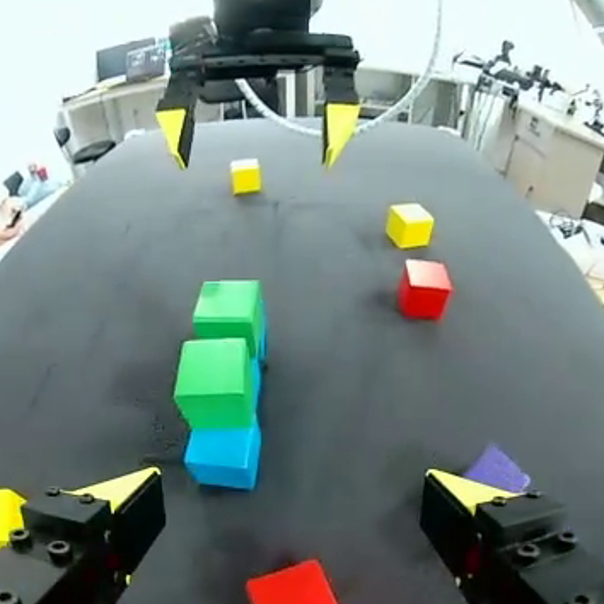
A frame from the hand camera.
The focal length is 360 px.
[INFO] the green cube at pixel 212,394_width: 3.2 cm
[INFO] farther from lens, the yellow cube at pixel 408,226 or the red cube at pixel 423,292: The yellow cube
